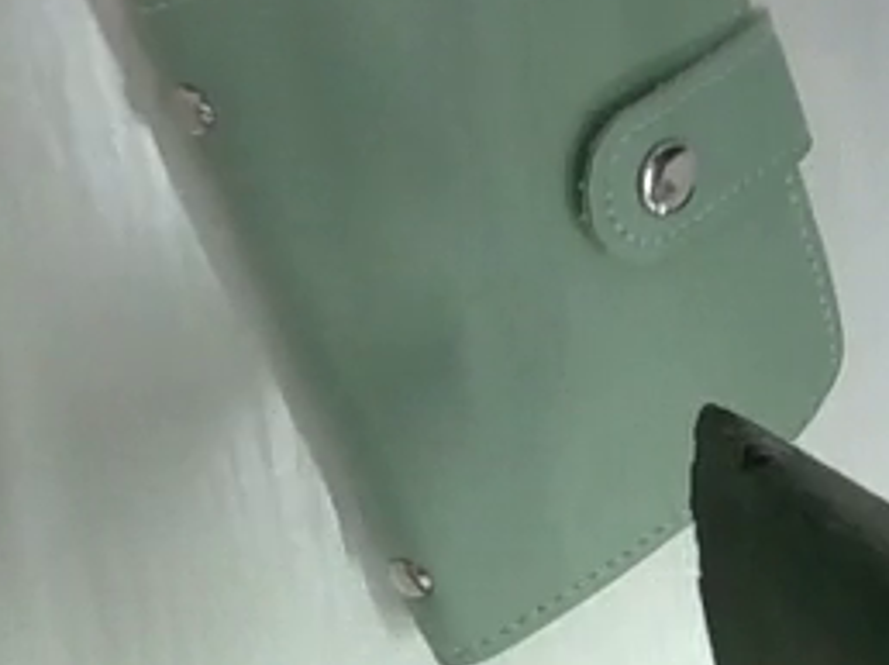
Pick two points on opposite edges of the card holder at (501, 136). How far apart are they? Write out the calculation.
Actual span ≈ 8.1 cm
Opposite edges: (269, 325), (793, 88)
Apparent span = √((793 − 269)² + (325 − 88)²) = 575 px
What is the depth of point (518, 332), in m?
0.18
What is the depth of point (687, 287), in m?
0.19
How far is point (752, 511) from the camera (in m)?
0.12
